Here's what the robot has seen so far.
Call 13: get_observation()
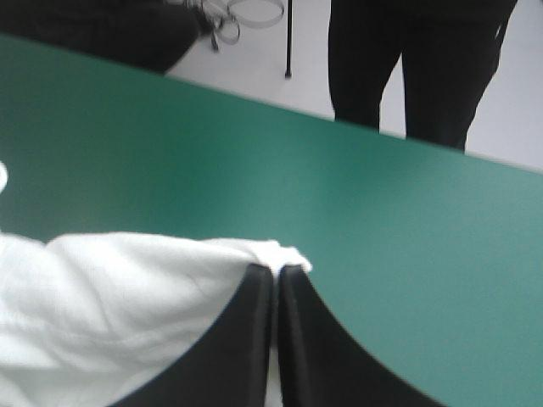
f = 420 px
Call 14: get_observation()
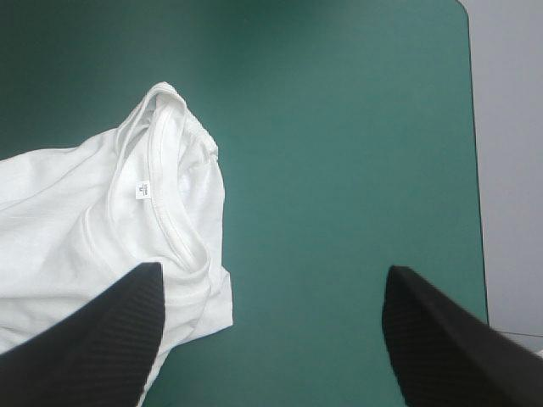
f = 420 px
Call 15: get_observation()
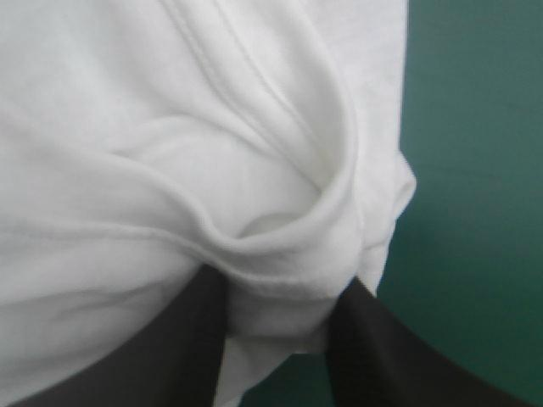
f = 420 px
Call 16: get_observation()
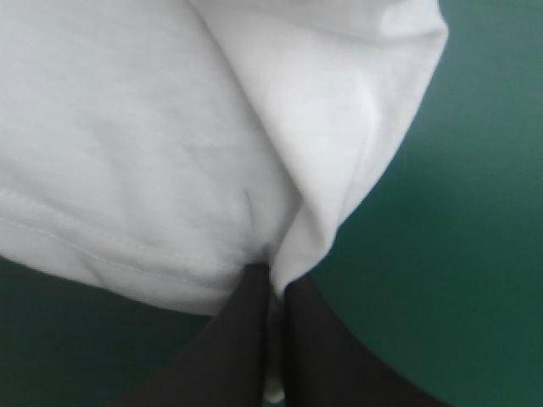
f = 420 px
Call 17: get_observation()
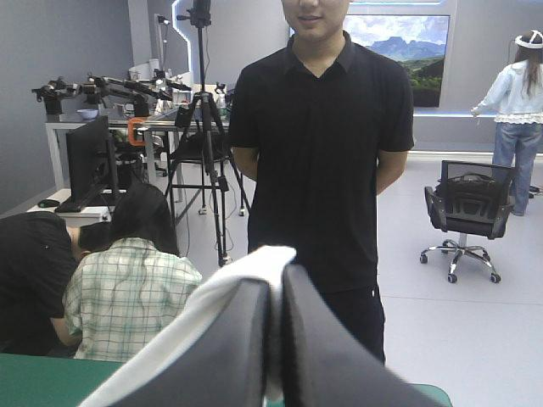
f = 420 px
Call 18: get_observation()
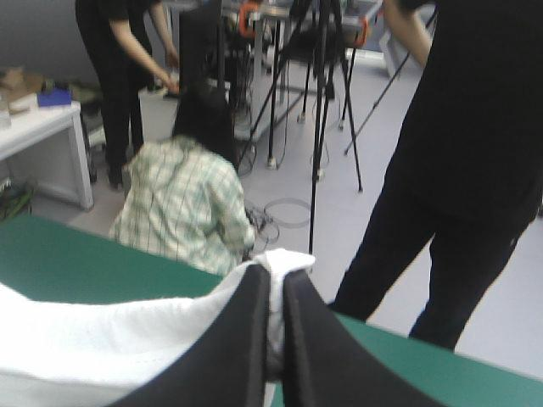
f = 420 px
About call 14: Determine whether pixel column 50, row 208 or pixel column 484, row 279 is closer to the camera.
pixel column 50, row 208
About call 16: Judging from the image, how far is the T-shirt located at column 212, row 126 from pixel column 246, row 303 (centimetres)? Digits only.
4.1
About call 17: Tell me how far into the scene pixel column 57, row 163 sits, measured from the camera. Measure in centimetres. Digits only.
301.2
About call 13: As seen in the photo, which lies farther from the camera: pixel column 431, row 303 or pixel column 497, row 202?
pixel column 497, row 202
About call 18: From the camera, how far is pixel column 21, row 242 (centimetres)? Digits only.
94.5
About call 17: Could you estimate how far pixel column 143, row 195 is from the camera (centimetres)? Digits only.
119.4
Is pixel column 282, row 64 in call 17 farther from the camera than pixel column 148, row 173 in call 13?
yep
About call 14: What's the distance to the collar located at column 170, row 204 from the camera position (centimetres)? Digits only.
37.6
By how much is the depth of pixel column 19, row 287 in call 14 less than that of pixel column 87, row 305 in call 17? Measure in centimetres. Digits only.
75.6
